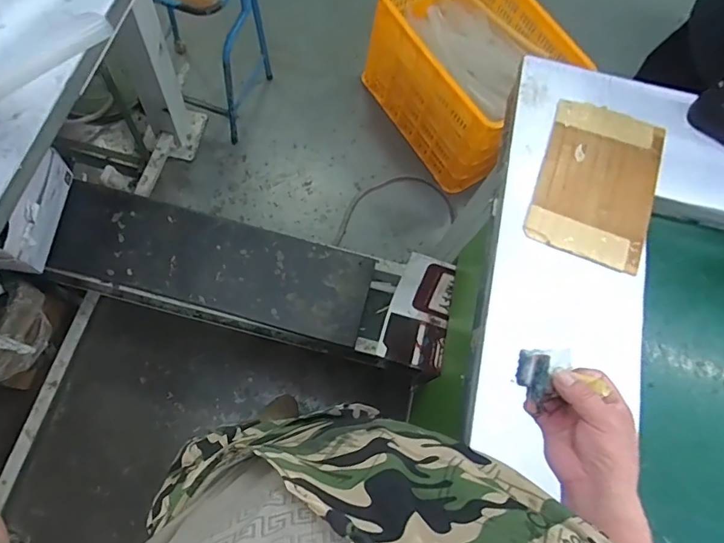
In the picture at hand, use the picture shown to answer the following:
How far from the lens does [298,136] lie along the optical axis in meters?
1.842

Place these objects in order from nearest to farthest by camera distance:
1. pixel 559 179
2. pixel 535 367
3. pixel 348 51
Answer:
pixel 535 367
pixel 559 179
pixel 348 51

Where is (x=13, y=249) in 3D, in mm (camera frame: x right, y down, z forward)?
(-811, -52, 1025)

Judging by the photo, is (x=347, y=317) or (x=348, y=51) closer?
(x=347, y=317)

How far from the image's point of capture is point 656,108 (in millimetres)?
1036

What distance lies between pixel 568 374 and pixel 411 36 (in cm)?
134.4

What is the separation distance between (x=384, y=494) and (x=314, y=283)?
1013mm

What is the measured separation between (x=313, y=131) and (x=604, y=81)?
1.070 metres

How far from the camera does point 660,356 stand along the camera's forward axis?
2.892 ft

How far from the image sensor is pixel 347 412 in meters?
0.626

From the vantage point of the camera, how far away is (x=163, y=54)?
4.614 ft

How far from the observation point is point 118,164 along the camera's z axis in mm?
1691

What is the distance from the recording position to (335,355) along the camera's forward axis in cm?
148.0

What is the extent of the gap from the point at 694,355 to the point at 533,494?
2.293 feet

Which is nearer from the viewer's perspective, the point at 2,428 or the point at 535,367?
the point at 535,367

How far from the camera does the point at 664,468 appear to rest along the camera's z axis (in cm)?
82.2

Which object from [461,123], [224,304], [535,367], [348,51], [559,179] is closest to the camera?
[535,367]

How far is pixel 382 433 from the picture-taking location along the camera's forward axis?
36.0 cm

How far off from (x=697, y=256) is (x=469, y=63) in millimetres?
1013

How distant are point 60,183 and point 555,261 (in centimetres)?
118.7

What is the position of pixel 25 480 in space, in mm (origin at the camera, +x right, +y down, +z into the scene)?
(-967, 599, 1237)

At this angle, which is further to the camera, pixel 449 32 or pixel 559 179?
pixel 449 32

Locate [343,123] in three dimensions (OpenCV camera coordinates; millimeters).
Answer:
(-82, -568, 1881)
